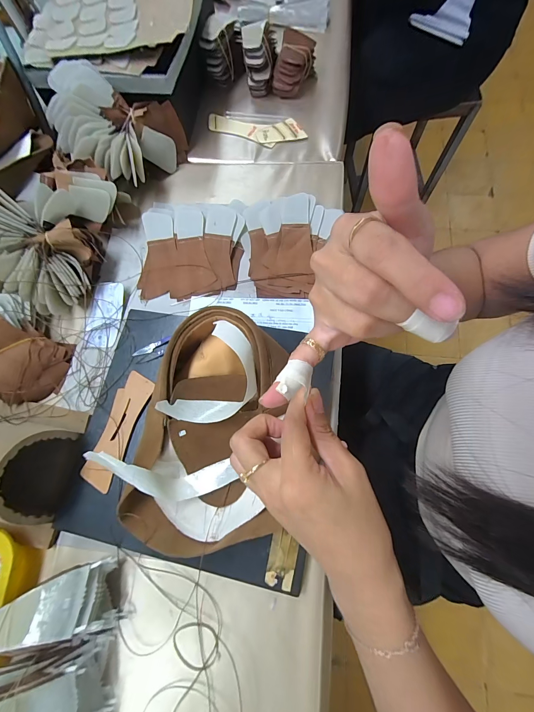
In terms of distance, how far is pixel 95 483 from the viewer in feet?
1.223

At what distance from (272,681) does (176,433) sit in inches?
11.40

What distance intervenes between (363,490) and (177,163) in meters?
0.607

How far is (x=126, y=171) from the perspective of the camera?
0.480 meters

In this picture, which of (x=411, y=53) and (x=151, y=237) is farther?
(x=411, y=53)

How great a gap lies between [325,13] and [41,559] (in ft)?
3.533

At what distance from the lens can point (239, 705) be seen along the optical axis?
12.57 inches

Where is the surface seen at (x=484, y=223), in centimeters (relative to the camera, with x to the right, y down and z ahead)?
(92.7, -56.3, 127.6)

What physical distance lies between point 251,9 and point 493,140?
4.557 feet

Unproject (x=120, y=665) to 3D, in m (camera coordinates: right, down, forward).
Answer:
(-0.167, 0.353, 0.342)

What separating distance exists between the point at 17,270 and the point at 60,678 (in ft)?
1.583

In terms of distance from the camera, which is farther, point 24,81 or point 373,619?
point 24,81

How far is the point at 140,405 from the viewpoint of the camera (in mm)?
395

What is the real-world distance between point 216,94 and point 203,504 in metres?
0.747

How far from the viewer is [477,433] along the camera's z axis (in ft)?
0.757

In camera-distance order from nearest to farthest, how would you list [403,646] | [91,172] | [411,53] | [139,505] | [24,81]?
[403,646]
[139,505]
[91,172]
[24,81]
[411,53]

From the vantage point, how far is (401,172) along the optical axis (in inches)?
5.25

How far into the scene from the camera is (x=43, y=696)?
28.9cm

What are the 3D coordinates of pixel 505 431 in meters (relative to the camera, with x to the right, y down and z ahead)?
(0.168, 0.053, 0.211)

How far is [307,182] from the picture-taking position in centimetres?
52.0

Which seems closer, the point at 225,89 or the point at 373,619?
the point at 373,619

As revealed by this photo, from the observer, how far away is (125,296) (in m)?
0.471

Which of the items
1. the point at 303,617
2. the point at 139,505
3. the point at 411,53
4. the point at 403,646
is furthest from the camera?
the point at 411,53
